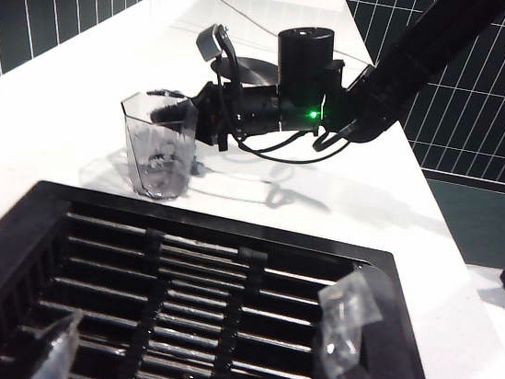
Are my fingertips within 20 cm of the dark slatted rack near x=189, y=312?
no
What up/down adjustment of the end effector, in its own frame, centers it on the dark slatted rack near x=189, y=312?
down: 25.6 cm
